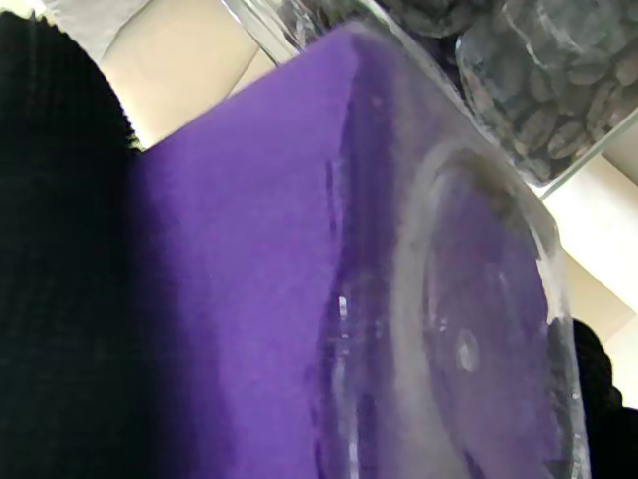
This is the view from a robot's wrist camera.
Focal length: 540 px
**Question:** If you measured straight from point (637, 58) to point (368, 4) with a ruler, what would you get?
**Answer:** About 0.060 m, straight-line.

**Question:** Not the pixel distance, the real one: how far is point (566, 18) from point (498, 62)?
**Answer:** Roughly 0.016 m.

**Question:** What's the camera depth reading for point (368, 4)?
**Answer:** It's roughly 0.116 m from the lens.

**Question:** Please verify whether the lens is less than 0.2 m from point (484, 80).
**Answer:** Yes.

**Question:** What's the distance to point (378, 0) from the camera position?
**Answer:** 0.114 m or so.

